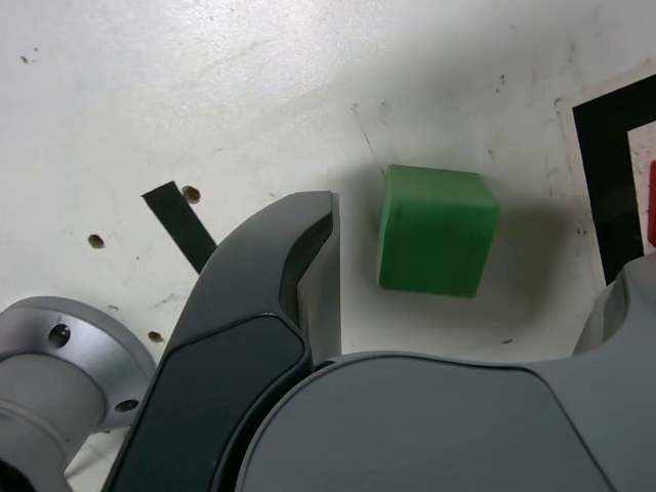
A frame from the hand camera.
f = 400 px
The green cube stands 1.7 in high.
